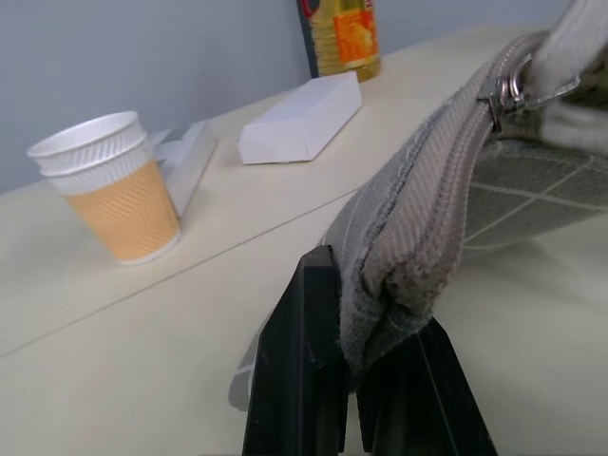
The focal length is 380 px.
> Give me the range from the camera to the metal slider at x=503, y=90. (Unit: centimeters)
~6.3 centimeters
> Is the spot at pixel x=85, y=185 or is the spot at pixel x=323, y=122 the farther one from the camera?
The spot at pixel x=323, y=122
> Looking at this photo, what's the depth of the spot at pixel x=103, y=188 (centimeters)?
~25.6 centimeters
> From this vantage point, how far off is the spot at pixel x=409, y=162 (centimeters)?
~6.2 centimeters
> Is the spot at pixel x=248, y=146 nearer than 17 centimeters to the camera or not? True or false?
False
